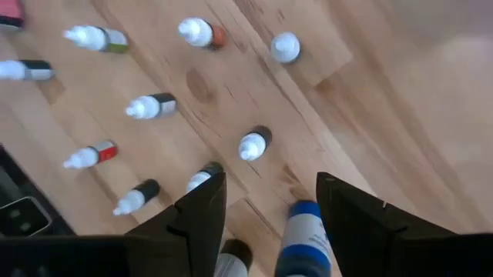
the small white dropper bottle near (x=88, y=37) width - 0.02 meters
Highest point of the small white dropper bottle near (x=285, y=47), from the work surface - 0.05 meters
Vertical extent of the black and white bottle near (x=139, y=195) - 0.05 meters
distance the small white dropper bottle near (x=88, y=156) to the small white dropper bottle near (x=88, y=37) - 0.10 meters
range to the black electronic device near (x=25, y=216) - 0.28 meters
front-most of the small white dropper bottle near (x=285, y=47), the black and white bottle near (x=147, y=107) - the small white dropper bottle
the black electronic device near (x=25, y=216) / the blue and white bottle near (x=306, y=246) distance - 0.31 meters
